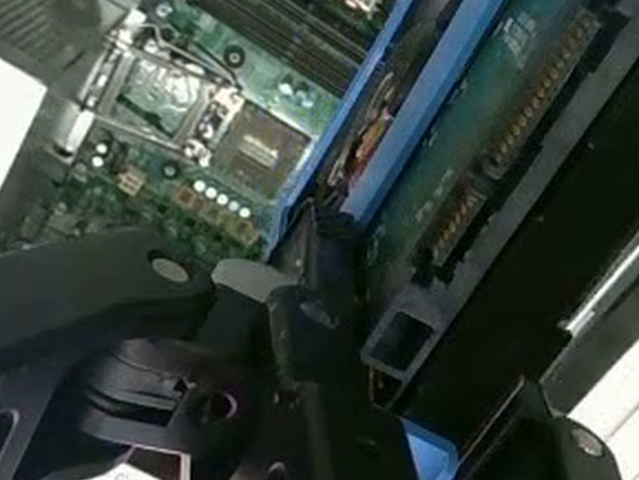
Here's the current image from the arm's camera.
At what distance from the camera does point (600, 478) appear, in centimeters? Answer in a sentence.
In camera coordinates, point (600, 478) has a depth of 11.4 centimeters.

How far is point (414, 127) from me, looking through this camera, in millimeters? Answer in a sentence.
Point (414, 127) has a depth from the camera of 154 millimeters.

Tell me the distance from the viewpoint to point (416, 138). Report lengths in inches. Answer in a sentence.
The camera is separated from point (416, 138) by 6.1 inches.

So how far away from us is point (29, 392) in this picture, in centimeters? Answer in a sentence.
From the lens, point (29, 392) is about 9.3 centimeters away.

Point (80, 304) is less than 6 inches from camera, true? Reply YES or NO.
YES.

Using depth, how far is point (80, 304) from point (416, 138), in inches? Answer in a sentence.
The distance from point (80, 304) to point (416, 138) is 3.0 inches.

